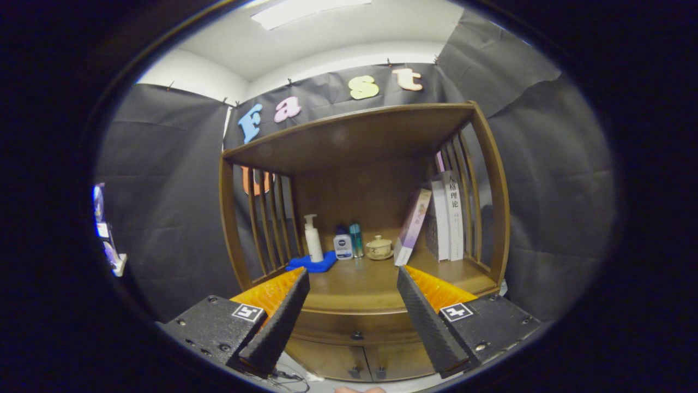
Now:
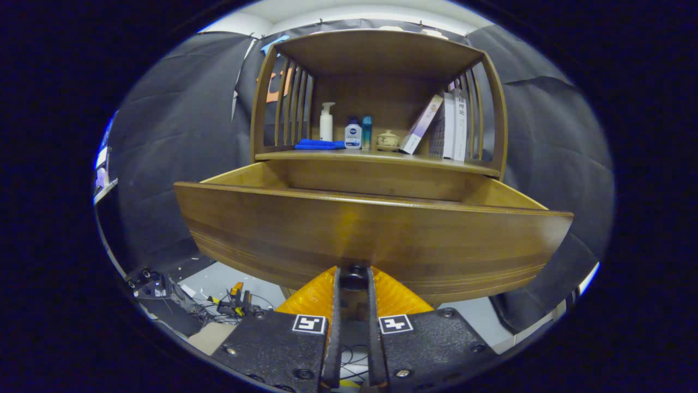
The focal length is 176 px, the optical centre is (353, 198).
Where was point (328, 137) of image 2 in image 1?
[317, 254]
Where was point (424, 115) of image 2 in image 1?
[413, 220]
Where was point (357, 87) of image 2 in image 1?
[335, 184]
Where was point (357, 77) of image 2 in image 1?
[333, 172]
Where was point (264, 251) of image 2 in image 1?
out of view
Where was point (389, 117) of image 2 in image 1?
[377, 214]
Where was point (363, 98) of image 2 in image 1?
[345, 198]
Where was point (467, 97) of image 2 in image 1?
[458, 180]
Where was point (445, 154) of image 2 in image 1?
[441, 256]
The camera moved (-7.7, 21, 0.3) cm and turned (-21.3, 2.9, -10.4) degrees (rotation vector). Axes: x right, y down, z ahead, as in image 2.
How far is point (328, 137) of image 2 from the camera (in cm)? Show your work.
Match in image 1: (317, 254)
Lens distortion: too large to triangulate
Estimated depth ≈ 56.7 cm
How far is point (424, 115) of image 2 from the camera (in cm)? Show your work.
Match in image 1: (413, 220)
Lens distortion: too large to triangulate
Estimated depth ≈ 43.0 cm
